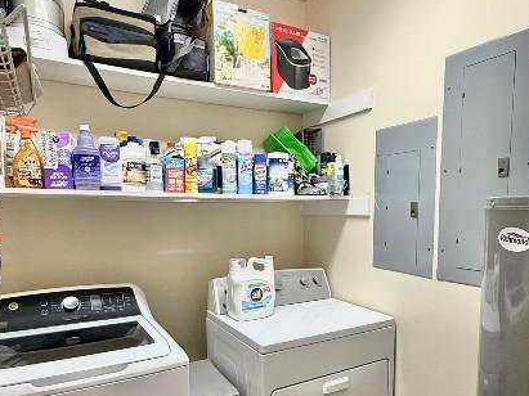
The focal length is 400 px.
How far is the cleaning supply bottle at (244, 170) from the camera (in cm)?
191.4
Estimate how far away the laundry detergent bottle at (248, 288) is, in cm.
186.1
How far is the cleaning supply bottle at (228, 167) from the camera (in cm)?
187.7
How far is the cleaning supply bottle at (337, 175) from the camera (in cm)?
212.1
